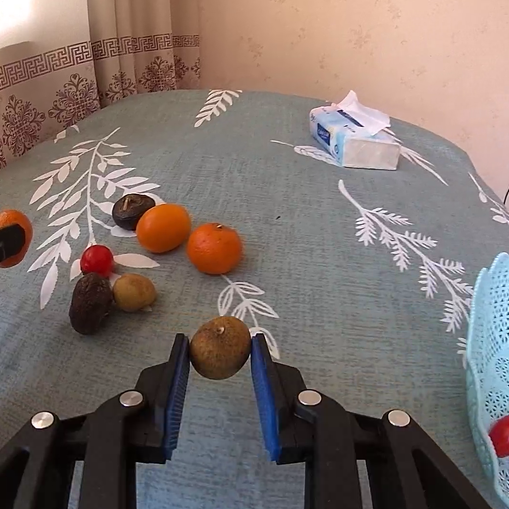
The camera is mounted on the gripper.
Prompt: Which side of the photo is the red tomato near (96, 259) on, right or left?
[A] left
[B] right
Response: [A] left

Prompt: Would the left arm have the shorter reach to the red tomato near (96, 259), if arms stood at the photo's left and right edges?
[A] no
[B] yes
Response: [B] yes

